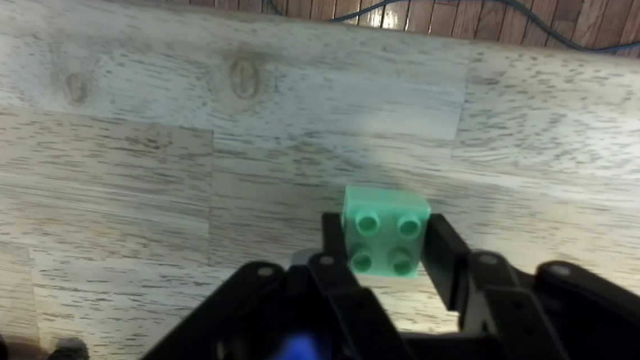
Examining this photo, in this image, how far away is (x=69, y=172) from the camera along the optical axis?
17.1cm

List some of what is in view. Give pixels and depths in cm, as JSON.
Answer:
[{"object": "lime green lego block", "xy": [386, 245], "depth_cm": 16.0}]

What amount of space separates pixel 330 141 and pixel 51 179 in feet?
0.389

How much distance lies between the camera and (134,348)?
0.199 metres

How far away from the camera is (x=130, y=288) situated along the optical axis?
0.618 ft

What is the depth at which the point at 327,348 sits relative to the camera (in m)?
0.103

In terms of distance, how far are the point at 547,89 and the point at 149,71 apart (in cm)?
15.2

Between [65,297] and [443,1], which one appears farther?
[443,1]

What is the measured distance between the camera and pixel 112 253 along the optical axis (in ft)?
0.599

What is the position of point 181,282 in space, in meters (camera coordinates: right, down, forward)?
(-0.063, 0.047, 0.187)

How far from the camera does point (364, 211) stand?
0.156 metres

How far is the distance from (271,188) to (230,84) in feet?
0.146

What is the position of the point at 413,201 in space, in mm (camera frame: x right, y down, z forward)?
(36, 8, 161)

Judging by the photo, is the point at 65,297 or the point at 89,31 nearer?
the point at 89,31

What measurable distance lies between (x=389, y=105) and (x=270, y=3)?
2.975 ft

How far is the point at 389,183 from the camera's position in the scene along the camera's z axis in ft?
0.566

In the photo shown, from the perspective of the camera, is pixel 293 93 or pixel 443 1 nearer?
pixel 293 93

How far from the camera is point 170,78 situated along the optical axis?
0.159 m
